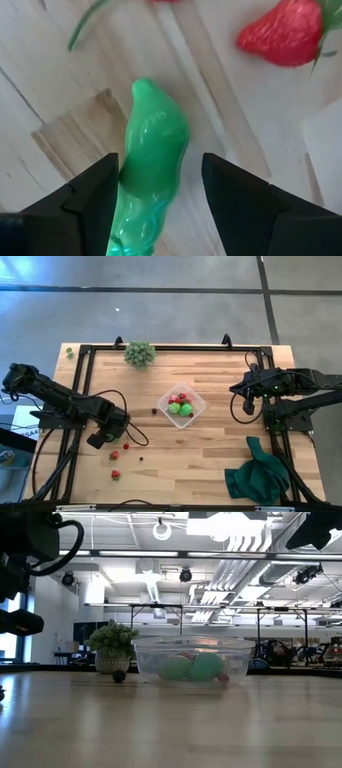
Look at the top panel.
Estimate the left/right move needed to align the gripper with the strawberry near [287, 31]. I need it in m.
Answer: right 0.054 m
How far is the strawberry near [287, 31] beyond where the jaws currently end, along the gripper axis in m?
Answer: about 0.018 m
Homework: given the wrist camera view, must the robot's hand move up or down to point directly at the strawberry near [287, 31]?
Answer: up
